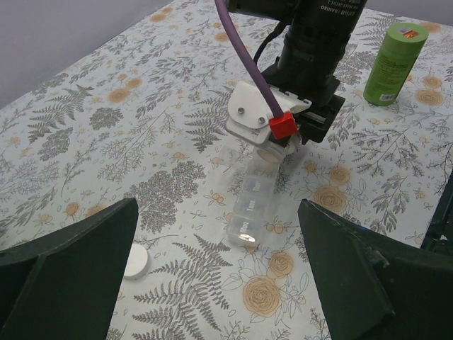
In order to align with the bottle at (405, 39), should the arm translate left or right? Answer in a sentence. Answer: From the hand's current position, the bottle at (405, 39) is to the right.
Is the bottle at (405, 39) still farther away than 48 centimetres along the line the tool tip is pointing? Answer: No
